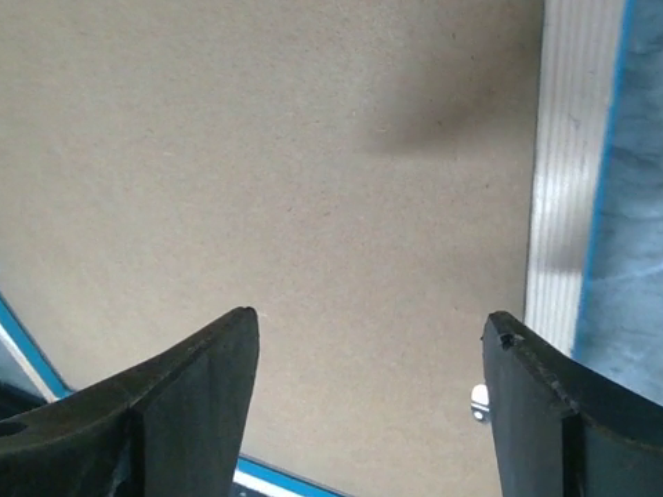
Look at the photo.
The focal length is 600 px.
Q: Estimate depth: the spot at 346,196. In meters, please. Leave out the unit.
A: 0.191
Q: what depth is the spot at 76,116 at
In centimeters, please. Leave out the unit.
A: 23.3
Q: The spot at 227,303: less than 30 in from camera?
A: Yes
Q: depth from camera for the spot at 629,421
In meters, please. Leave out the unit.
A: 0.072
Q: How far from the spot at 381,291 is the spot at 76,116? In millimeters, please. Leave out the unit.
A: 131
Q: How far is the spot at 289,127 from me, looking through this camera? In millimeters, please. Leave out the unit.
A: 184
